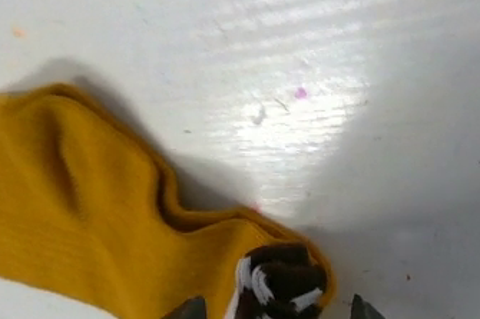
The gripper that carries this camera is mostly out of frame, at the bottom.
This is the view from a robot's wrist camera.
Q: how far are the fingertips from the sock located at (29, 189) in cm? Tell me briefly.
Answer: Something like 11.3 centimeters.
